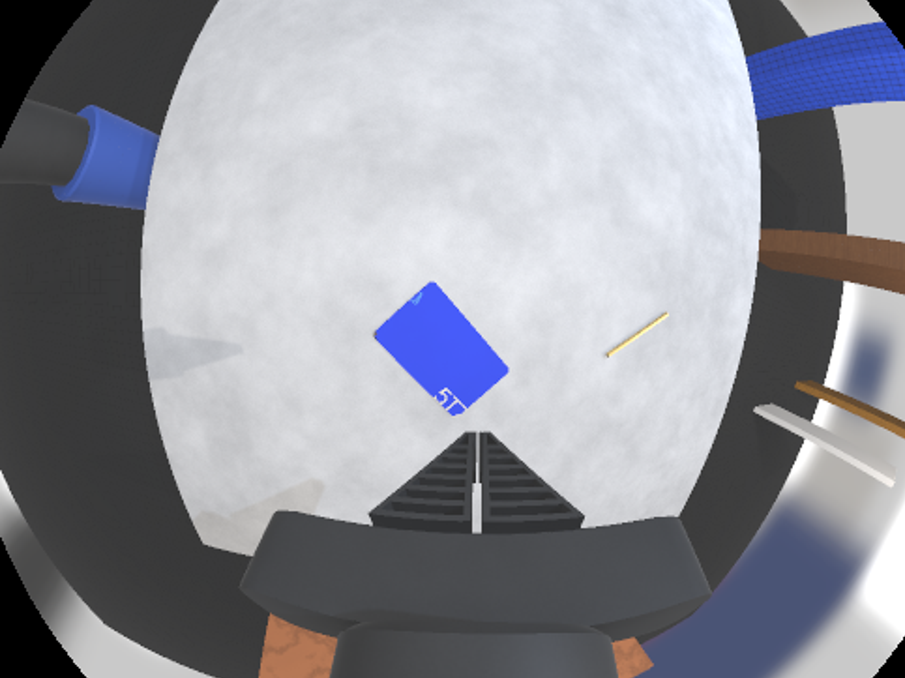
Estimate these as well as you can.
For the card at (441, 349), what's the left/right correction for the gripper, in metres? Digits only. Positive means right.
-0.026

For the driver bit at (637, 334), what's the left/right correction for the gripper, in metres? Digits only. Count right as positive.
0.135

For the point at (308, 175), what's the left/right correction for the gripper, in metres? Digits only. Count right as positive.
-0.110

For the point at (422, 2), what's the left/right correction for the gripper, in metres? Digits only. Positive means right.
-0.044

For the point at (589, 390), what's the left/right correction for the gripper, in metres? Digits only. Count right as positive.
0.092

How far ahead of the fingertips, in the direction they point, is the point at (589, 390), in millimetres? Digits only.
117

